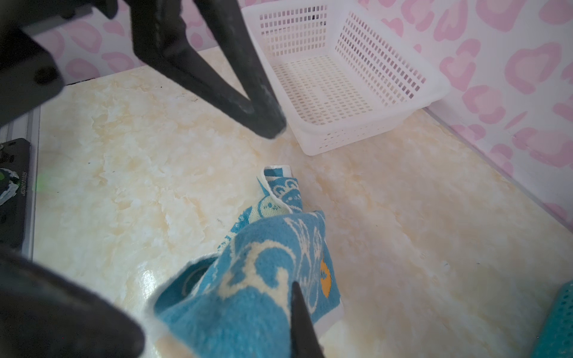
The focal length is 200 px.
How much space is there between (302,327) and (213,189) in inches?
11.32

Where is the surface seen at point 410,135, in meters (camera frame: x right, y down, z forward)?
(0.247, -0.081, 0.396)

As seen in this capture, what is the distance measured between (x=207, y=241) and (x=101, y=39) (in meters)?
0.544

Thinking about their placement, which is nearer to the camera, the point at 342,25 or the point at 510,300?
the point at 510,300

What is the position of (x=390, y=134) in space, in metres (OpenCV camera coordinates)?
(0.208, -0.082, 0.396)

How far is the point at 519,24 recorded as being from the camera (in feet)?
0.999

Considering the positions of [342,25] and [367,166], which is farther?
[342,25]

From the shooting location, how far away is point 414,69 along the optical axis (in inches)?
13.62

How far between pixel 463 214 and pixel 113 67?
82.4 centimetres

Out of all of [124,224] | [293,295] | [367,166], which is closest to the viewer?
[293,295]

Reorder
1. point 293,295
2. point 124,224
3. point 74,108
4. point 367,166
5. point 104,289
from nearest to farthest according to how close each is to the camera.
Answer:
point 293,295 → point 104,289 → point 124,224 → point 367,166 → point 74,108

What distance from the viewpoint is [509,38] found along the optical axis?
317mm

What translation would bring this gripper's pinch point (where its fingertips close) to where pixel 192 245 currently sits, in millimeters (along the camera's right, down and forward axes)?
(-130, 38, 188)

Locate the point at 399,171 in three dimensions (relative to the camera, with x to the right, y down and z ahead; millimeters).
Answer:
(202, -12, 354)

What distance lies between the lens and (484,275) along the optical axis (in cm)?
27.6

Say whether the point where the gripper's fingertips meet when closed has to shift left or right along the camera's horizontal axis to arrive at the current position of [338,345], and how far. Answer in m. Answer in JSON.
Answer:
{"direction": "right", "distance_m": 0.063}

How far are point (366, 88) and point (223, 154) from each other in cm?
33.0

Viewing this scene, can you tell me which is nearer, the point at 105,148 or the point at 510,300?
the point at 510,300

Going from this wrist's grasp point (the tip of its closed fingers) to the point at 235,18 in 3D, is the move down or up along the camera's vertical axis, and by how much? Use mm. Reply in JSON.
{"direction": "up", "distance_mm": 99}

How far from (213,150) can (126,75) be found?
306 mm

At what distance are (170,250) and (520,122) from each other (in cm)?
59.2

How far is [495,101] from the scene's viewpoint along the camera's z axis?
14.10 inches

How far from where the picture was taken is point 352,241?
29.2cm

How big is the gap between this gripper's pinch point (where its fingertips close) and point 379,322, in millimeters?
222

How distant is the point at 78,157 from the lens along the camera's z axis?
347 millimetres

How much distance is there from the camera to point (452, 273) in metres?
0.276

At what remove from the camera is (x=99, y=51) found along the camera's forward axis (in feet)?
1.598
